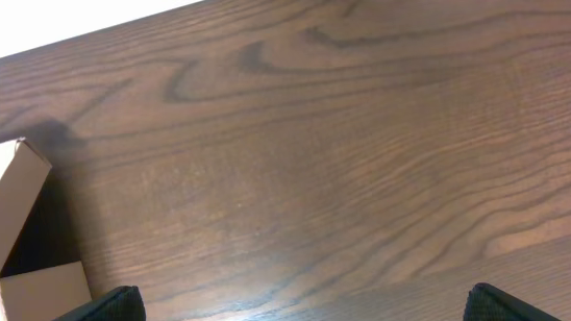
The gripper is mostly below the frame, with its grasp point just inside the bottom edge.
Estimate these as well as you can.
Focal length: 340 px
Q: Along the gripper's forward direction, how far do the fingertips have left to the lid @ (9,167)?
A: roughly 21.4 centimetres
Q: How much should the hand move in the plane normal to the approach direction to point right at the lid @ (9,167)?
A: 27.1 centimetres to the left and 4.1 centimetres down
